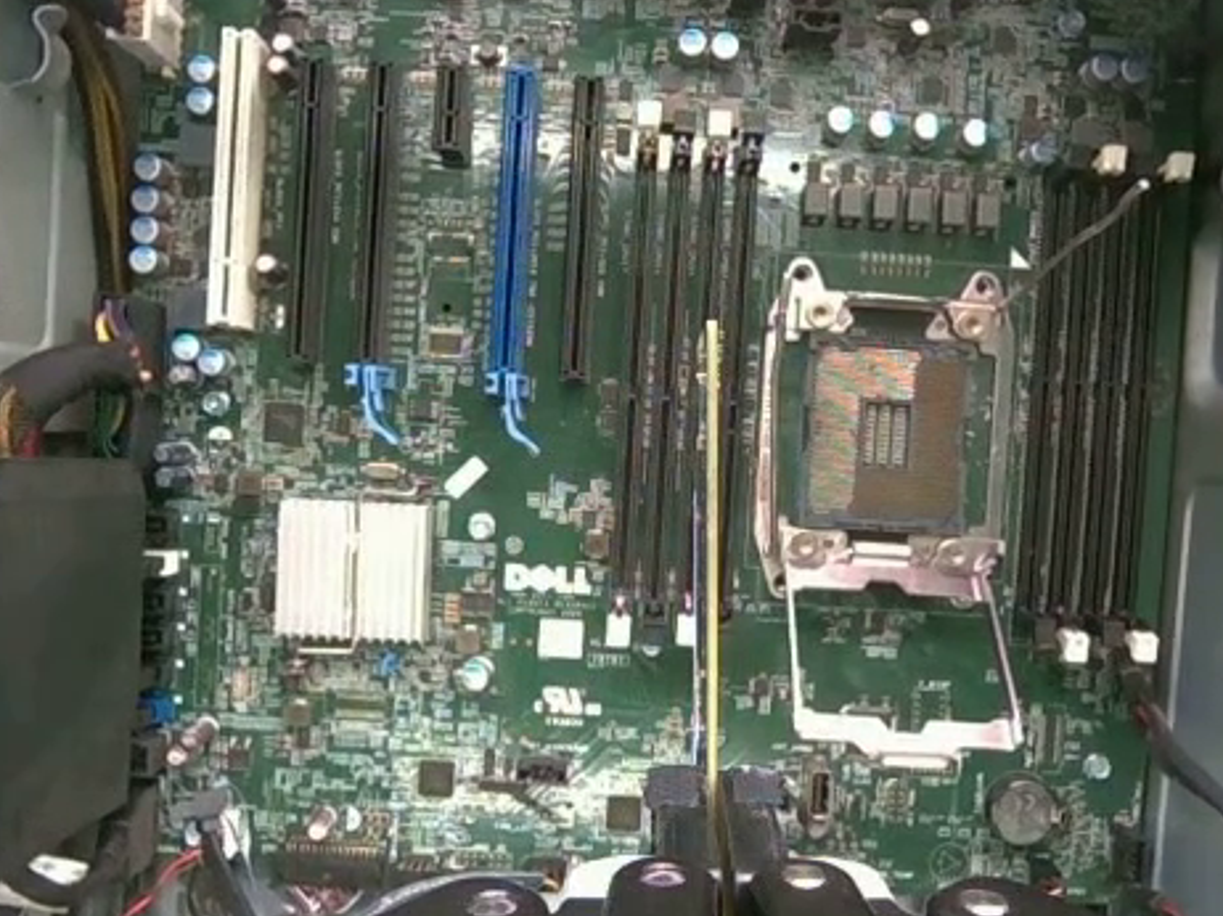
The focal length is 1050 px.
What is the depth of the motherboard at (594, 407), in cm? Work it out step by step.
Real size ≈ 30.7 cm
Edges: (170, 399), (1171, 418)
Size in pixels = sqrt((1171 - 170)^2 + (418 - 399)^2) = 1001 px
Distance = focal length * real size / size in pixels = 1050 * 30.7 / 1001 = 32.2 cm
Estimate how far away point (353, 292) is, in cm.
31.5
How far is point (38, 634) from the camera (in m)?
0.243
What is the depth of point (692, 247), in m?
0.315
